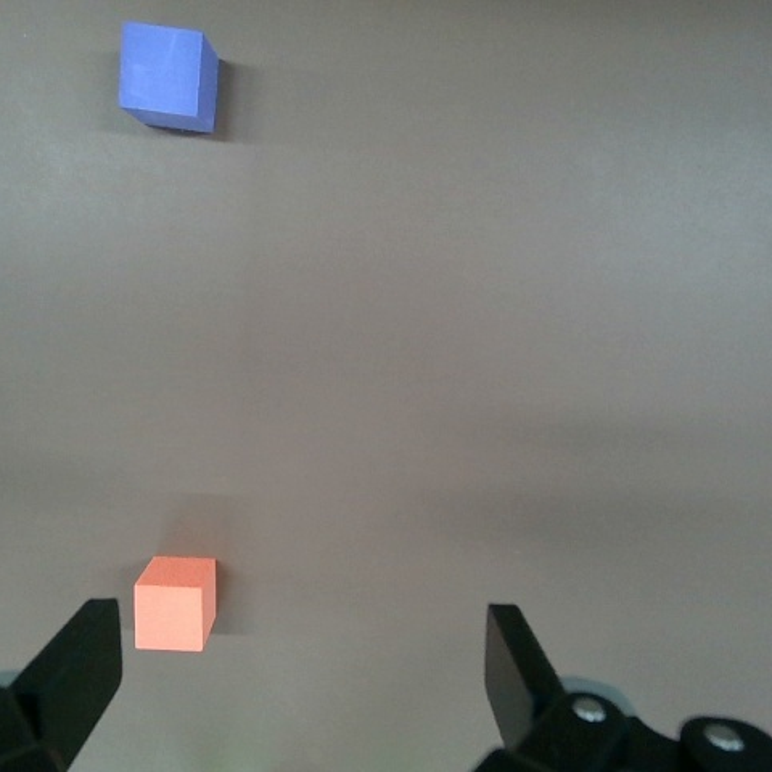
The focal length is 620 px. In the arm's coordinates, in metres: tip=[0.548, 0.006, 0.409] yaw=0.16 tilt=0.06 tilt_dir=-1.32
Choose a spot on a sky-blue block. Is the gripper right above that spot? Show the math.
Sky-blue block: pixel (169, 63)
Spot straight below the gripper: (331, 376)
Error right in the picture ≈ -0.117 m
Error up in the picture ≈ 0.248 m
Picture right, in the arm's axes = (cos(yaw), sin(yaw)) = (cos(0.16), sin(0.16)) = (0.987, 0.159)
Picture up, in the arm's axes = (-sin(yaw), cos(yaw)) = (-0.159, 0.987)
Move = error right * picture right + error up * picture up = -0.117 * (0.987, 0.159) + 0.248 * (-0.159, 0.987) = (-0.155, 0.226) m
Target = tip + move = (0.548, 0.006) + (-0.155, 0.226) = (0.393, 0.232) m
Length of the move = sqrt((-0.155)^2 + 0.226^2) = 0.274 m
Lined up (within 0.02 m)? 0.274 >= 0.02, so no
